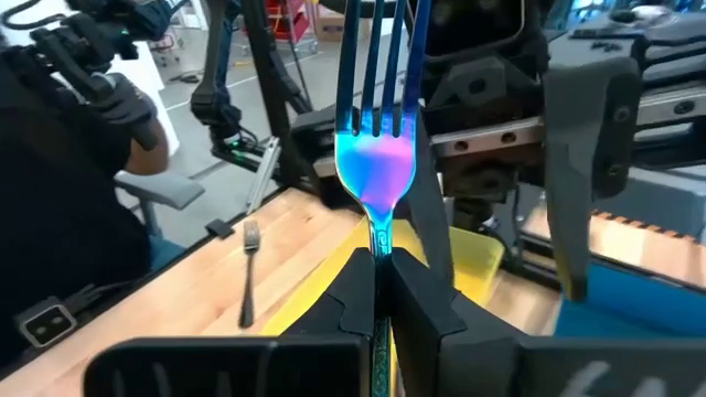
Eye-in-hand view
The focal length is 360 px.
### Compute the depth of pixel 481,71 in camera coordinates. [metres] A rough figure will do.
0.15 metres

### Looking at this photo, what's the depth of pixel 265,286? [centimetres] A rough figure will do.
51 centimetres

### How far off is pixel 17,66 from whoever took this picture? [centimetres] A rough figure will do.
45 centimetres

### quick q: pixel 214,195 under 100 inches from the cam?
yes

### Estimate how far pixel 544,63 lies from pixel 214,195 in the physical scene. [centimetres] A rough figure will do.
199 centimetres

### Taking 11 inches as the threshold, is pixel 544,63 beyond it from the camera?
no

